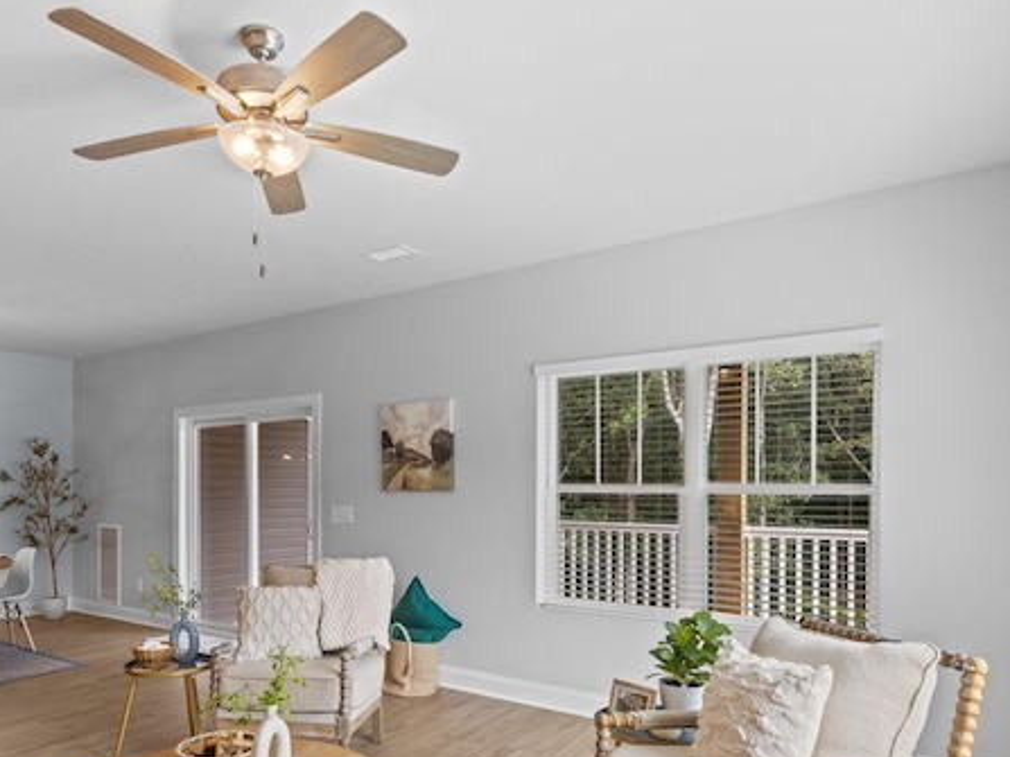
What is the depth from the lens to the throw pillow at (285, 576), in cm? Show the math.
Edges: (261, 574), (316, 575)
Actual size across the view ≈ 31.1 cm
Size in pixels = sqrt((316 - 261)^2 + (575 - 574)^2) = 55 px
Focal length ≈ 740 px
Depth = focal length * actual size / size in pixels = 740 * 31.1 / 55 = 418.4 cm
